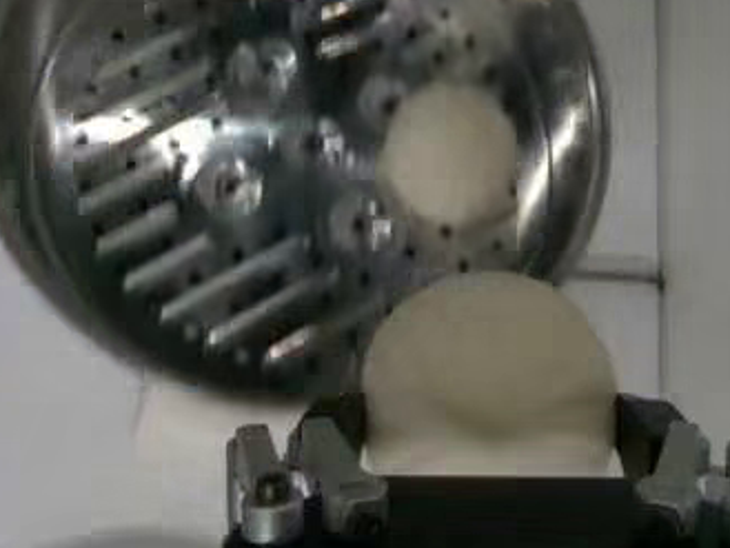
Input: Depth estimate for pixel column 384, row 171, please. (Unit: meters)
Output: 0.411m
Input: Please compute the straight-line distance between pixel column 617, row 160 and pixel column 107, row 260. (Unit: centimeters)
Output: 42.2cm
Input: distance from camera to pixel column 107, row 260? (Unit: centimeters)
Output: 38.3cm
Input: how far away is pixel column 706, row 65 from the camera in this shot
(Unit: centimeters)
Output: 56.6cm
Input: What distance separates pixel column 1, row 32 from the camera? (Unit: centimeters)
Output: 33.4cm
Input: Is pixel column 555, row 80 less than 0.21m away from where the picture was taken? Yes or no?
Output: no
